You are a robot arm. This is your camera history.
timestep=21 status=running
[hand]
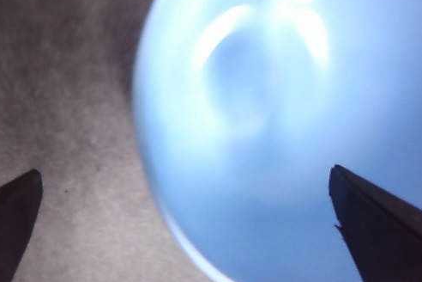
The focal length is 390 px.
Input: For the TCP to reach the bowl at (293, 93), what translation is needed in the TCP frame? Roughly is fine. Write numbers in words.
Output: right: five centimetres; up: zero centimetres; forward: seven centimetres
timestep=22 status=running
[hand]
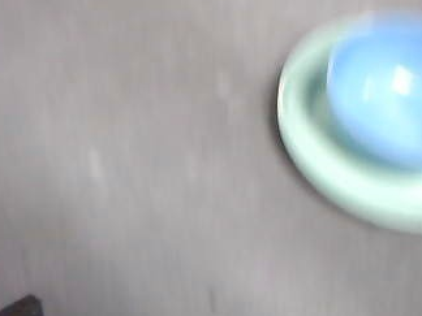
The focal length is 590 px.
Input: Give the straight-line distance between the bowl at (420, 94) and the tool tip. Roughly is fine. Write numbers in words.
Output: thirty-nine centimetres
